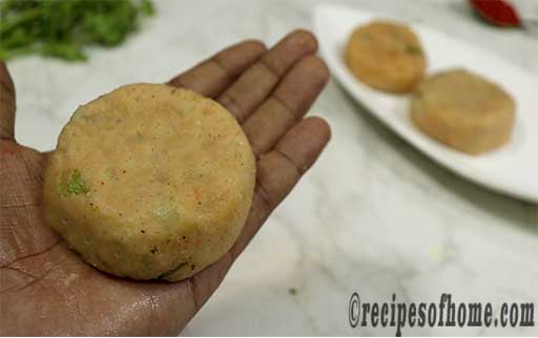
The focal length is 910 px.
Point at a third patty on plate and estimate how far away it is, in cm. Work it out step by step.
Position in the image: (463, 111)
Edge pixels: (414, 97), (512, 125)
Span in the image = sqrt((512 - 414)**2 + (125 - 97)**2) = 102 px
Actual span ~ 5.7 cm
Distance from the camera = focal length * actual span / span in the image = 910 * 5.7 / 102 = 50.9 cm
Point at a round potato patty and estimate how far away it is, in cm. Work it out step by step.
Position in the image: (149, 183)
Edge pixels: (44, 195), (254, 168)
Span in the image = sqrt((254 - 44)**2 + (195 - 168)**2) = 212 px
Actual span ~ 8.7 cm
Distance from the camera = focal length * actual span / span in the image = 910 * 8.7 / 212 = 37.3 cm
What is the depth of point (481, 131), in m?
0.500
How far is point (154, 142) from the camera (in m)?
0.384
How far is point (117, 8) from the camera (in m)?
0.581
